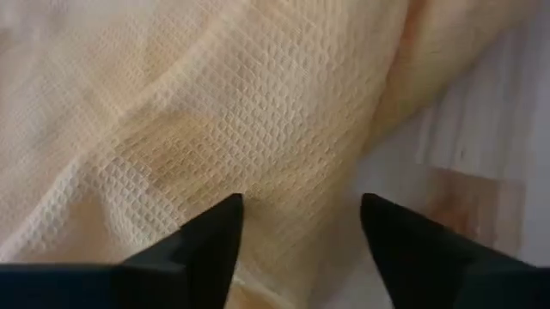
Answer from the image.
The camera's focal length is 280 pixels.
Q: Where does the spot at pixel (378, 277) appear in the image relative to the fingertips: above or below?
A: Below.
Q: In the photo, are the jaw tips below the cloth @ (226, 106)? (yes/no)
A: Yes.
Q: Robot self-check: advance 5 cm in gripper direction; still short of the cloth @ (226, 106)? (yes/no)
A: No.
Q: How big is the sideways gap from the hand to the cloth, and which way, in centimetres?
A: Left: 3.5 cm.
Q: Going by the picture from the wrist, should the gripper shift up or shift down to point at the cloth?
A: Up.
